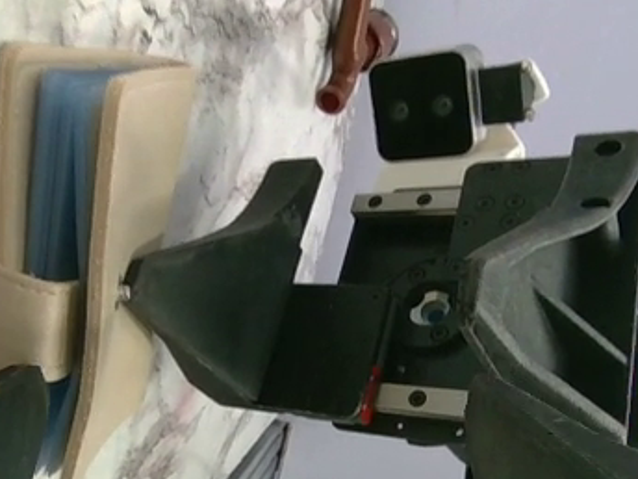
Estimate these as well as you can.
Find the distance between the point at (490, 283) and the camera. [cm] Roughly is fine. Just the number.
15
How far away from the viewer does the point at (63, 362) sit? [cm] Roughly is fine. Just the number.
15
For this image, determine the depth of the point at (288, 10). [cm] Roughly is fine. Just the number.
36
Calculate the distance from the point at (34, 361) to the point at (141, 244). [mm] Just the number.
54
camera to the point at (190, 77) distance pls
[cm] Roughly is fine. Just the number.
20
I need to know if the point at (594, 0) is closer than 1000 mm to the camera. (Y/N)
Y
